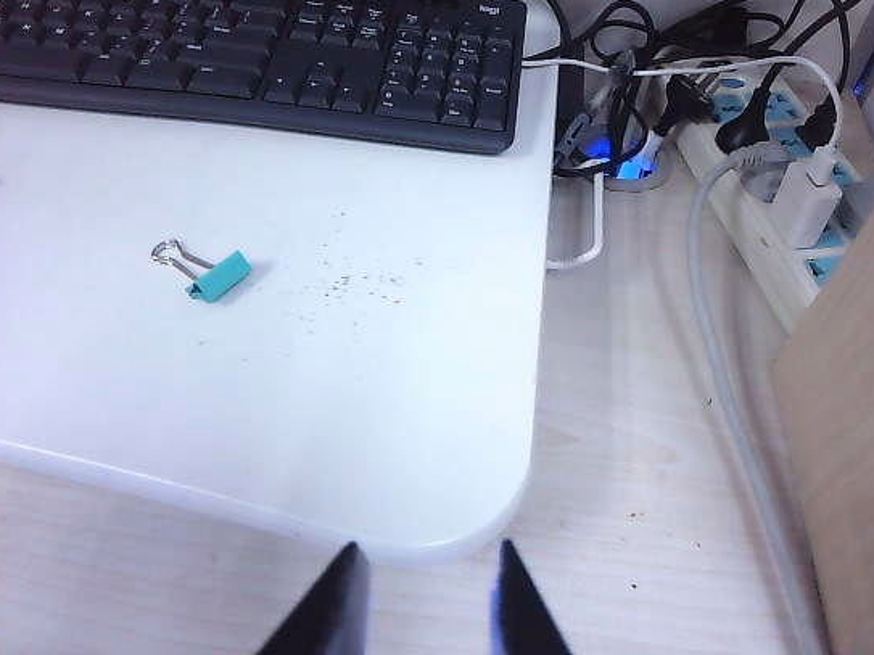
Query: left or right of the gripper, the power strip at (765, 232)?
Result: Right.
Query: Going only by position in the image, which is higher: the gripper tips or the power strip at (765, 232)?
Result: The power strip at (765, 232).
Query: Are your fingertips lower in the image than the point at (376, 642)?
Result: No.
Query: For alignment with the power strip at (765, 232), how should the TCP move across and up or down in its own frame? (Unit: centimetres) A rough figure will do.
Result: Right 16 centimetres, down 14 centimetres.
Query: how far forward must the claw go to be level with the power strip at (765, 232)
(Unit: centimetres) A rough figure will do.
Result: 34 centimetres.
